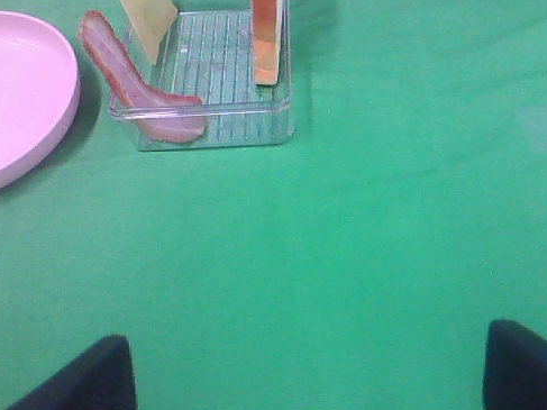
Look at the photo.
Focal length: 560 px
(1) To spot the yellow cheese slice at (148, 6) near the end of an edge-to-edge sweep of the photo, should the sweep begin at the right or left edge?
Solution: right
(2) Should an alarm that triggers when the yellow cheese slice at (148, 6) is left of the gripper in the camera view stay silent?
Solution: no
